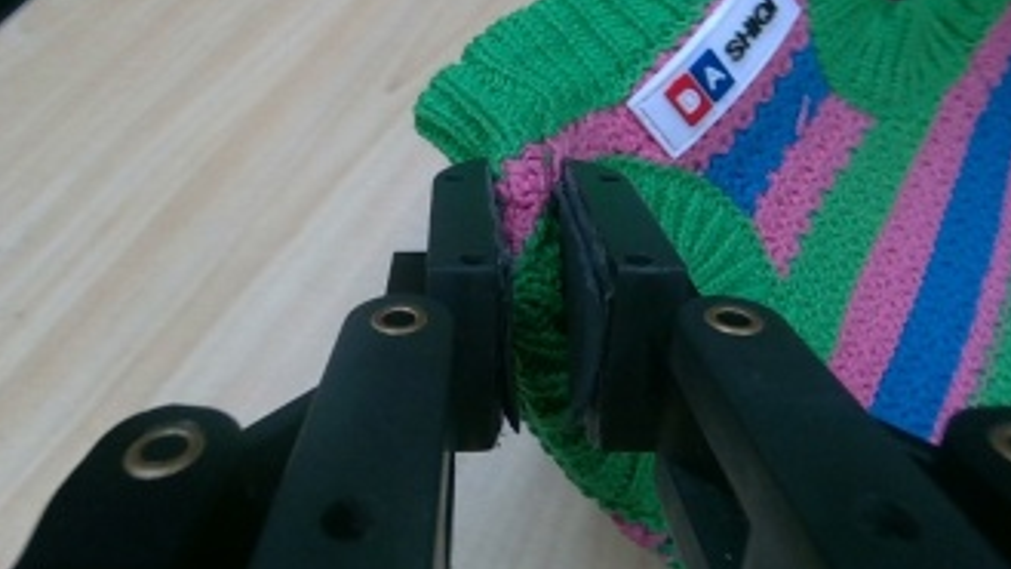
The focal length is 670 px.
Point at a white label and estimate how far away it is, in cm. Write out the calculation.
Pixel: (708, 72)
Endpoints: (693, 34), (748, 82)
Apparent size = sqrt((748 - 693)^2 + (82 - 34)^2) = 73 px
True size ≈ 1.4 cm
Distance = focal length * true size / apparent size = 670 * 1.4 / 73 = 12.8 cm
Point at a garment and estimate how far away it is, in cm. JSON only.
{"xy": [868, 149], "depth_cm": 14.0}
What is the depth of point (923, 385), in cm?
11.9
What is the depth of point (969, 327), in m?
0.125
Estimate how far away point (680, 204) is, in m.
0.113
